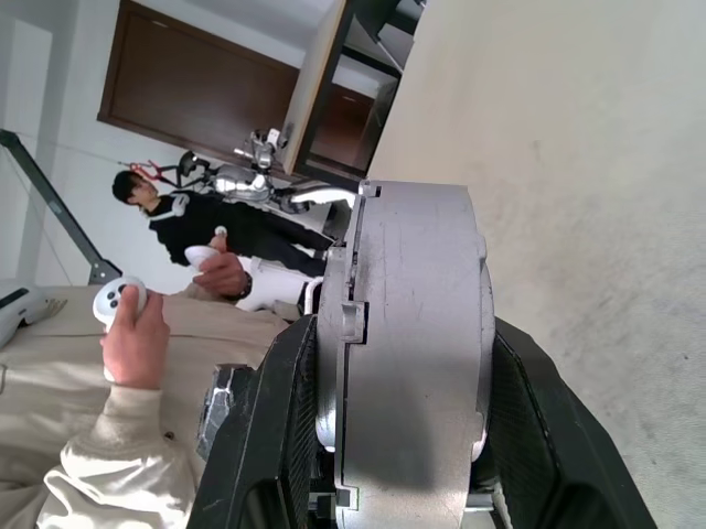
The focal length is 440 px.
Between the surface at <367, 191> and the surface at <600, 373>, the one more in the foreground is the surface at <367, 191>.
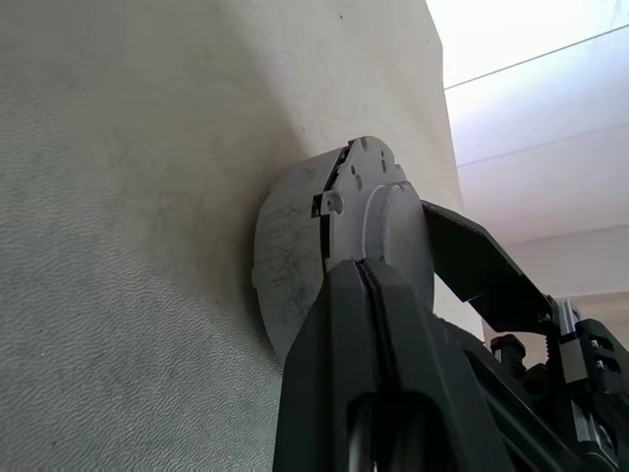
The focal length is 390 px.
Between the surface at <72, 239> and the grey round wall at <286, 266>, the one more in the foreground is the surface at <72, 239>.
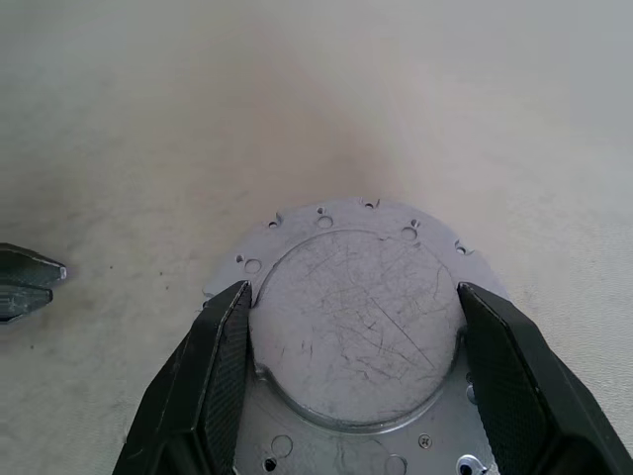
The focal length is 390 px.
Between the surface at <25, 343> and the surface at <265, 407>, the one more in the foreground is the surface at <265, 407>.
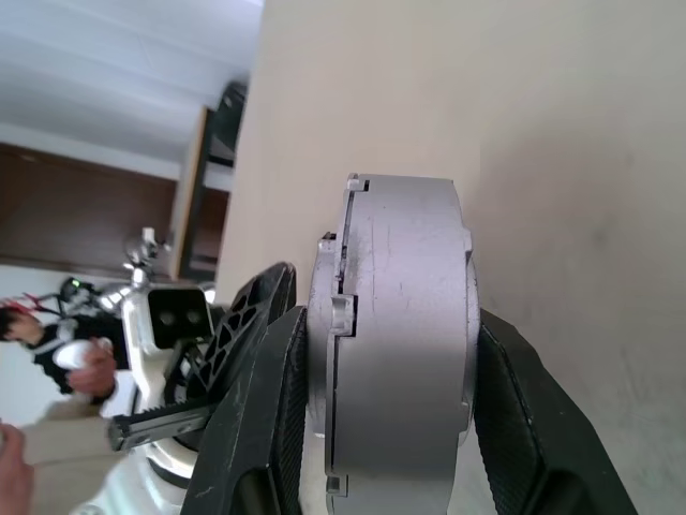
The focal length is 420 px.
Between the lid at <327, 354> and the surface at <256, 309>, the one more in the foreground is the lid at <327, 354>.
